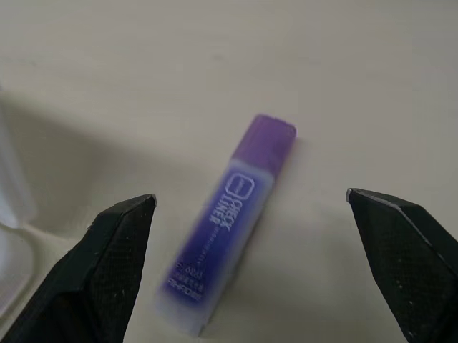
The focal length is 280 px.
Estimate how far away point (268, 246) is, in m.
0.135
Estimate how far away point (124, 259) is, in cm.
7.3
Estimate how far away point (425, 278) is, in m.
0.064
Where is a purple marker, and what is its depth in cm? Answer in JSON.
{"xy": [227, 219], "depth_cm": 12.2}
